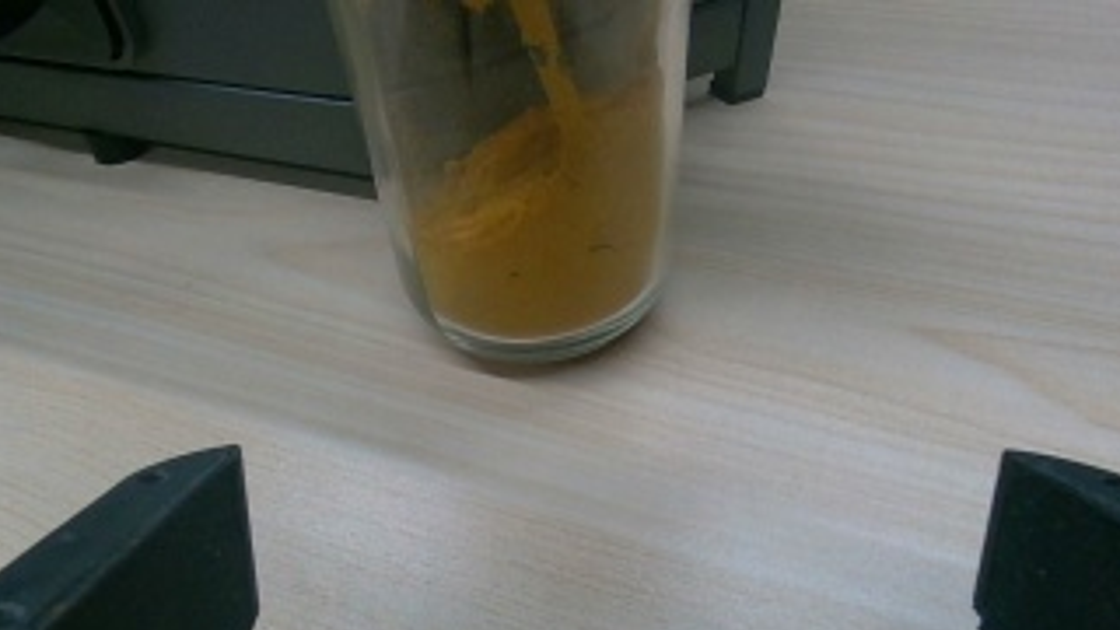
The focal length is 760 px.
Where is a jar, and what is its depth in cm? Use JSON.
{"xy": [519, 92], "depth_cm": 11.8}
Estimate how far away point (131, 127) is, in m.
0.218
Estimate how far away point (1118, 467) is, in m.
0.136
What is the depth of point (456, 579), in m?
0.130
